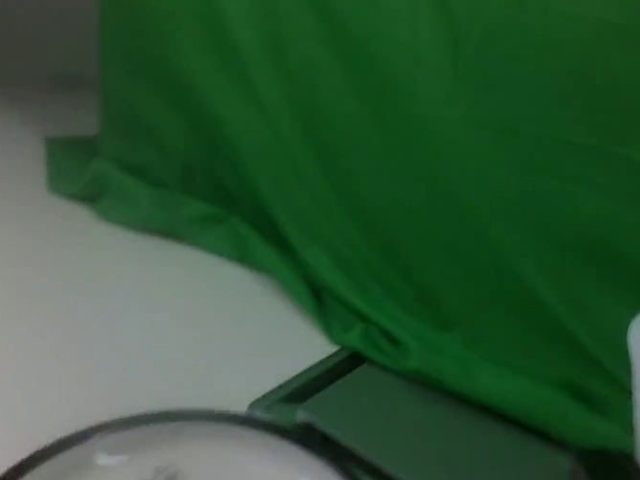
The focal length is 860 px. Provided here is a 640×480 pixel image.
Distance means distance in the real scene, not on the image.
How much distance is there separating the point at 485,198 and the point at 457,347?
0.096 m

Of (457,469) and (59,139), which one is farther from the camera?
(59,139)

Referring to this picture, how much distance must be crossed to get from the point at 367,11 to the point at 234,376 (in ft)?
0.754

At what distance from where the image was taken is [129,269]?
625 mm

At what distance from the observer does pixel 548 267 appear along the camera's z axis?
47.1cm

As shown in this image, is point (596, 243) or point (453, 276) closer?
point (596, 243)

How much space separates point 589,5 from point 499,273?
154 millimetres

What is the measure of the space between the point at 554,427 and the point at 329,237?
7.81 inches

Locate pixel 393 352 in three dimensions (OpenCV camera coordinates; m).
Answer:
(0.045, 0.070, 0.529)

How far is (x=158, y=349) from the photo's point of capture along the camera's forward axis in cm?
54.0

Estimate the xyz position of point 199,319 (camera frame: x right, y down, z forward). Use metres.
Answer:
(-0.079, 0.052, 0.574)

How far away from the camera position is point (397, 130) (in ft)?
1.707

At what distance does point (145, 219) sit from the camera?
0.665 meters

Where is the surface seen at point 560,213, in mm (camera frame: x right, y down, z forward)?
(129, -14, 459)

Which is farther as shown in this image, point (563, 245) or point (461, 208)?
point (461, 208)

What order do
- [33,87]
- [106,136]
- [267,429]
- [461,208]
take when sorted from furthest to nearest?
[33,87] → [106,136] → [461,208] → [267,429]

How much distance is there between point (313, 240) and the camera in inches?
23.32

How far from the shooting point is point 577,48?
43.2 cm

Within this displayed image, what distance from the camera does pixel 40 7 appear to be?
959 mm

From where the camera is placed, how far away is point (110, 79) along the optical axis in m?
0.714

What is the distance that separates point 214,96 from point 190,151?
58 millimetres

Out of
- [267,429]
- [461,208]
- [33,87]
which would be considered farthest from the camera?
[33,87]

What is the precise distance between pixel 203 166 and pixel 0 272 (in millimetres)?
162
